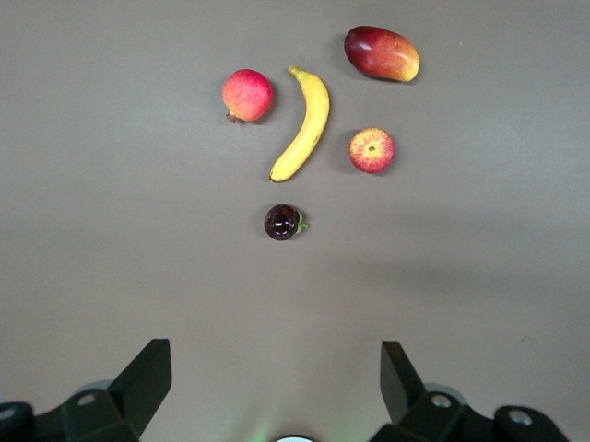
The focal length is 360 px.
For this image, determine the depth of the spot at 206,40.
Approx. 59.9 centimeters
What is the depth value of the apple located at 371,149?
Approx. 54.6 centimeters
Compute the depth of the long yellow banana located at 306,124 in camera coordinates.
Approx. 57.5 centimeters
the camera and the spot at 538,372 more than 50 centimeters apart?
Yes
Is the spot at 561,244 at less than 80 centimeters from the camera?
Yes
